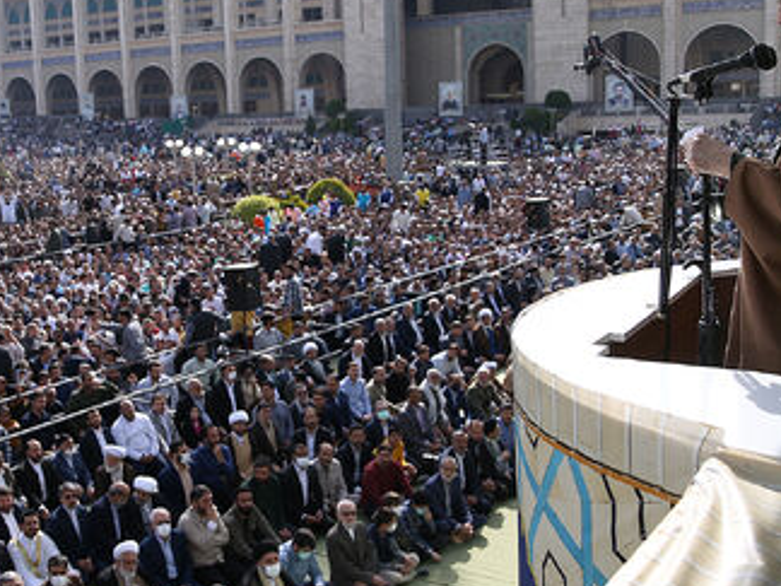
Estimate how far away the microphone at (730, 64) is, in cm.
260.3
